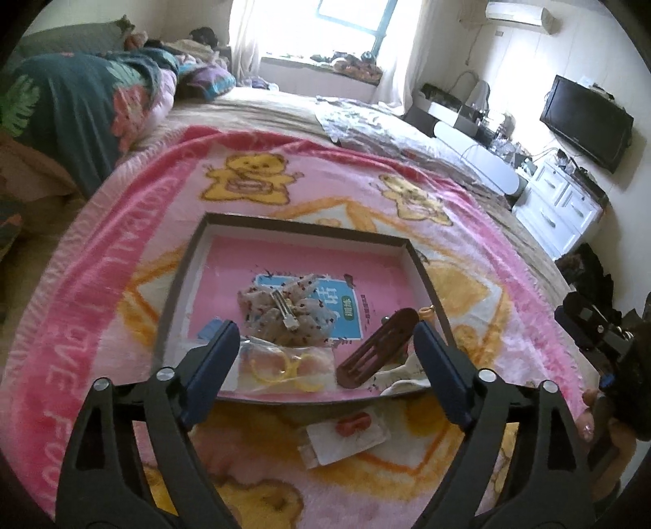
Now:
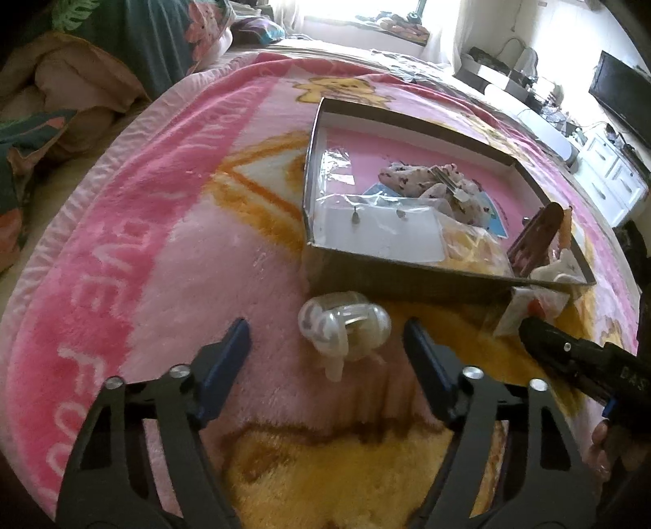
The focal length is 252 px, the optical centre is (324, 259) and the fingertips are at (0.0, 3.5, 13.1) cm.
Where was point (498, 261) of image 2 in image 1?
[316, 378]
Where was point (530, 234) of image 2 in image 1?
[382, 336]
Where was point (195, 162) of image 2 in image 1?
[112, 279]
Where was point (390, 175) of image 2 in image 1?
[242, 298]
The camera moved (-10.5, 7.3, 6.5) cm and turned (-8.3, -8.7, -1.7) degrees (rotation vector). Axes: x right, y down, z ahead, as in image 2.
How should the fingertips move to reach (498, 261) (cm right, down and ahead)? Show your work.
Match in image 1: (316, 378)
Lens distortion: too large to triangulate
Depth: about 15.5 cm
Right of the camera: about 12.9 cm
Down from the camera: about 0.1 cm
From the fingertips = (right, down, depth) - fingertips = (12.9, 0.1, 15.5) - (0.0, 3.5, 13.1) = (12.9, -3.4, 2.4) cm
Between the fingers? no
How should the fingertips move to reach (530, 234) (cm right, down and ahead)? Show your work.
Match in image 1: (382, 336)
Lens distortion: too large to triangulate
Depth: about 18.0 cm
Right of the camera: about 19.7 cm
Down from the camera: about -2.4 cm
From the fingertips = (right, down, depth) - fingertips = (19.7, -2.4, 18.0) - (0.0, 3.5, 13.1) = (19.7, -5.9, 4.9) cm
Between the fingers? no
